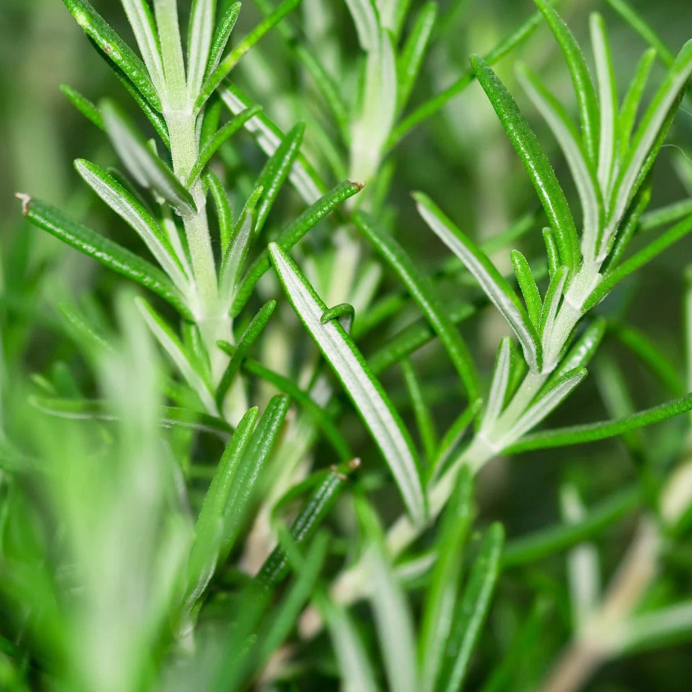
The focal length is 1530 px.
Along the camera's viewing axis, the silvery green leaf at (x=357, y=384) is 13.1cm out.
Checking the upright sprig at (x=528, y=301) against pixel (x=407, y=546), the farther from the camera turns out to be pixel (x=407, y=546).
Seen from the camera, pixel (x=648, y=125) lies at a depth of 13.2cm.
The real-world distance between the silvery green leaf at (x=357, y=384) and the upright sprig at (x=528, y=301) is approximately 1.6cm.
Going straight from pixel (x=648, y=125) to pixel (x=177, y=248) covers 4.2cm.
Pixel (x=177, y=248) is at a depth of 13.2cm.
